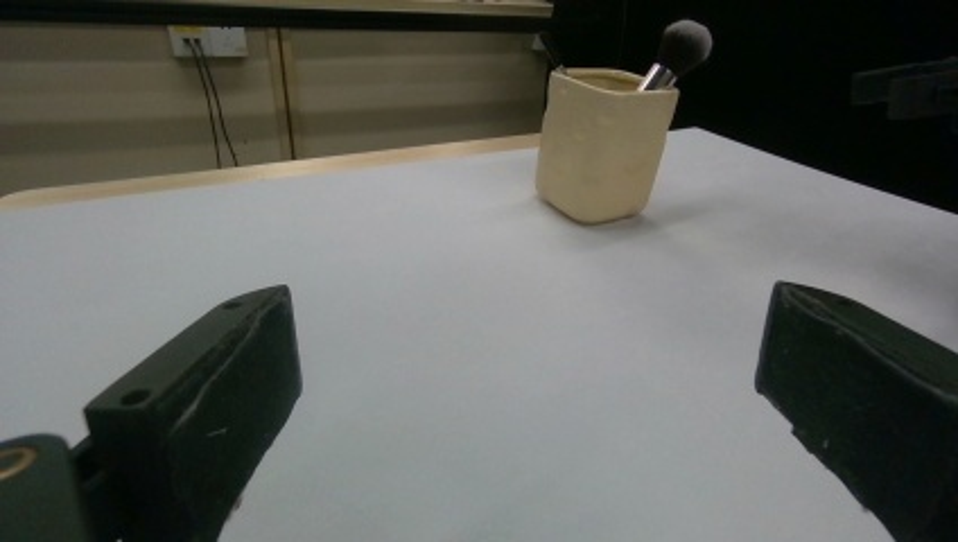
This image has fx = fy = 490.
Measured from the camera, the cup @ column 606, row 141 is 36.2 cm away.
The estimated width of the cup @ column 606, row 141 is 9.8 cm.
